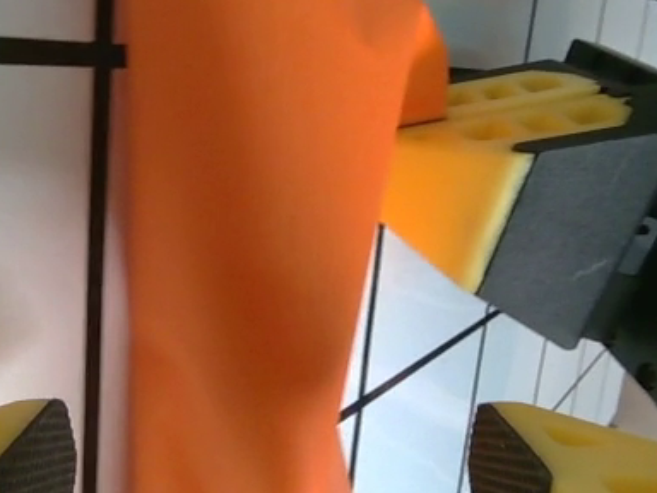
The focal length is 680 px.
| distance from camera to the point at (118, 26) | 4 inches |
| the point at (394, 387) camera depth | 9 inches |
| distance from camera to the point at (21, 269) | 4 inches |
| the point at (551, 192) z-depth | 6 inches |
| the point at (613, 459) vs the point at (180, 211) nearer camera | The point at (613, 459) |
